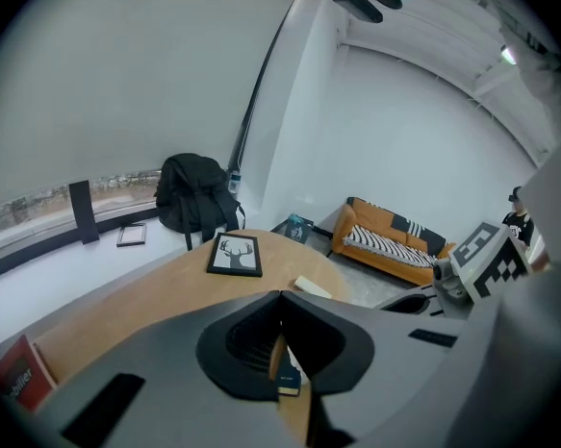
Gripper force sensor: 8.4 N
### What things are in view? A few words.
Backpack, framed deer picture, table, sofa, cushions, books, person, gripper.

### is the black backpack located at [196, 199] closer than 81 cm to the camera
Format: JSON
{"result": true}

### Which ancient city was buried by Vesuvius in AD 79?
Pompeii was buried by the eruption of Mount Vesuvius in AD 79.

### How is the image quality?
The image is bright but somewhat soft, with wide-angle distortion and dark corners.

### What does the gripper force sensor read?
The gripper force sensor reads 8.4 N.

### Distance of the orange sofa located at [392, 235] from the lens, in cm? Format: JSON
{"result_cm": 141.3}

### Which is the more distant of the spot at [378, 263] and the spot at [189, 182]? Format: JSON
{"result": "spot at [378, 263]"}

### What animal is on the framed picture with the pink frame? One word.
Deer, but the frame is black.

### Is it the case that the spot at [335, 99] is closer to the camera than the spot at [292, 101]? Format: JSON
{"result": false}

